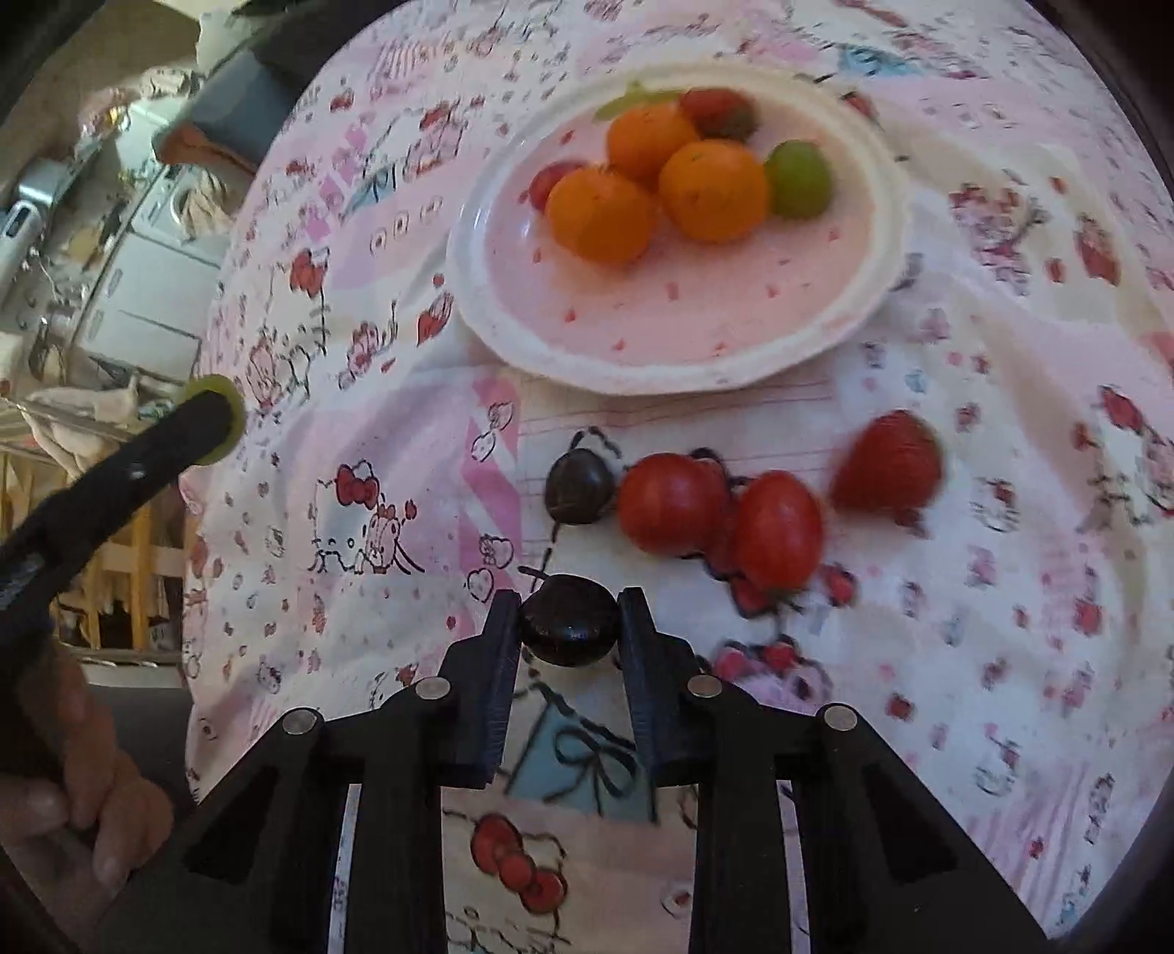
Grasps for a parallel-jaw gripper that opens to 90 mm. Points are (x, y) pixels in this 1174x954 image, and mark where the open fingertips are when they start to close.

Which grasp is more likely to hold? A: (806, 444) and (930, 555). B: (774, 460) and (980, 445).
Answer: B

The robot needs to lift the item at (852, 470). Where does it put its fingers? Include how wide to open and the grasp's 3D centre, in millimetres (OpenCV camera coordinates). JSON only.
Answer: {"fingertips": [[829, 417], [949, 529]], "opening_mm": 51, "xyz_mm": [94, -5, 108]}

